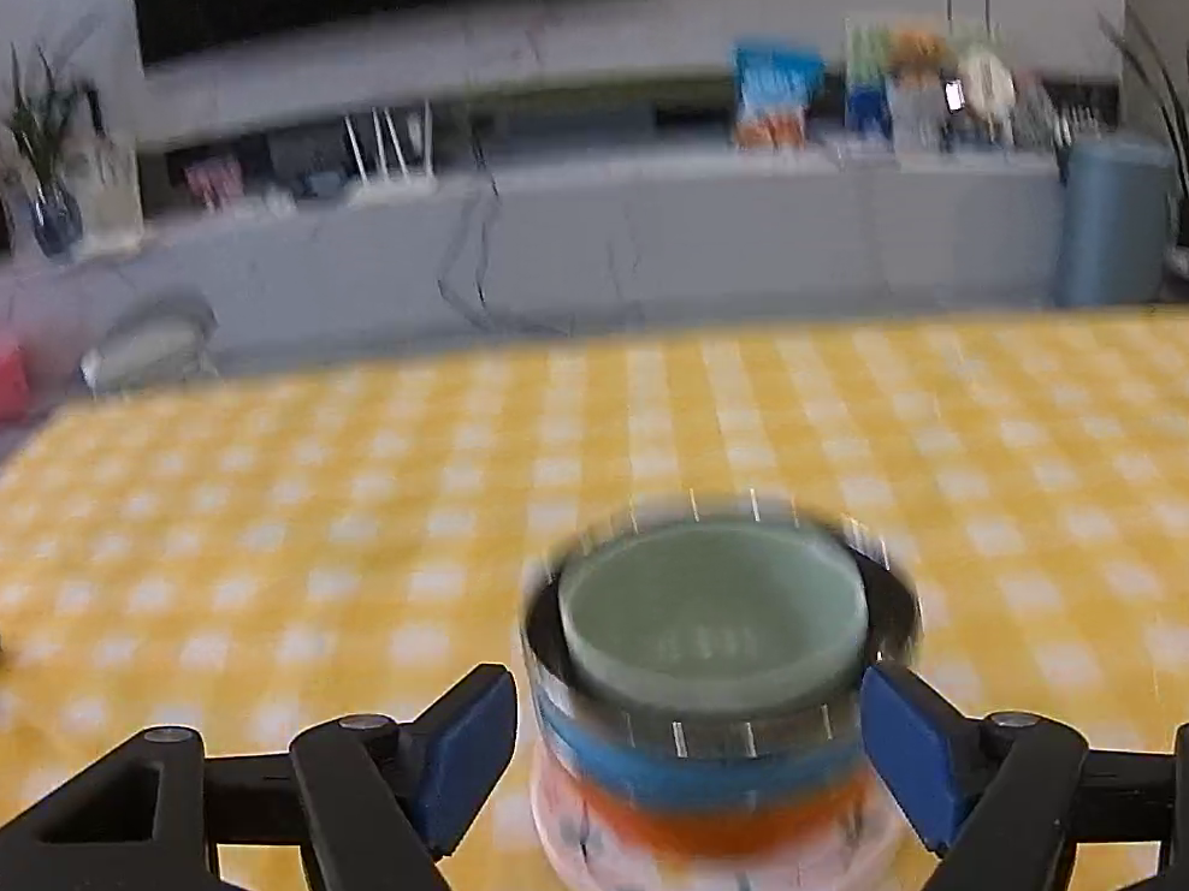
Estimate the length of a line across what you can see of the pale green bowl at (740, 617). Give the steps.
Actual size ≈ 9.2 cm
Opposite edges: (565, 632), (866, 604)
Apparent size = √((866 − 565)² + (632 − 604)²) = 302 px
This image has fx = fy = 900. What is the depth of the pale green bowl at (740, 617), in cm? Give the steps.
Depth = focal length × actual size / apparent size = 900 × 9.2 / 302 = 27.4 cm
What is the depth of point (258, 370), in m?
1.77
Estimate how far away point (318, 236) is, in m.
1.73
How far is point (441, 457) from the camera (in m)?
0.58
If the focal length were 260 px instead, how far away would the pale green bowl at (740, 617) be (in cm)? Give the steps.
Depth = focal length × actual size / apparent size = 260 × 9.2 / 302 = 7.9 cm
